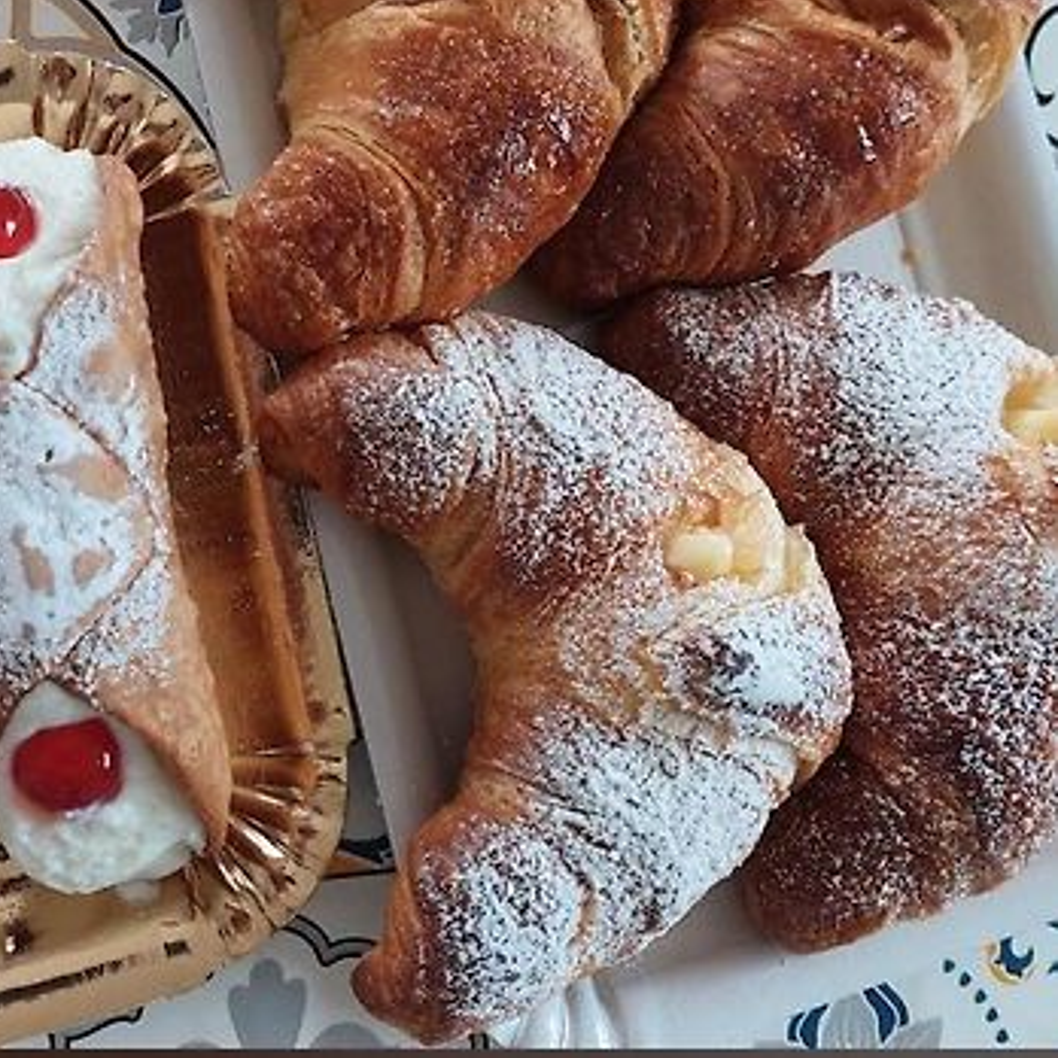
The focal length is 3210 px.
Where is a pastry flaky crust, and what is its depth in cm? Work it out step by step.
Location: (567, 649)
Edge pixels: (506, 320), (621, 959)
Size in the image = √((621 − 506)² + (959 − 320)²) = 649 px
Actual size ≈ 12.4 cm
Distance = focal length × actual size / size in the image = 3210 × 12.4 / 649 = 61.3 cm
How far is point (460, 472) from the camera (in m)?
0.62
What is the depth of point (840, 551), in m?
0.64
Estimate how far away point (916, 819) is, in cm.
62.3
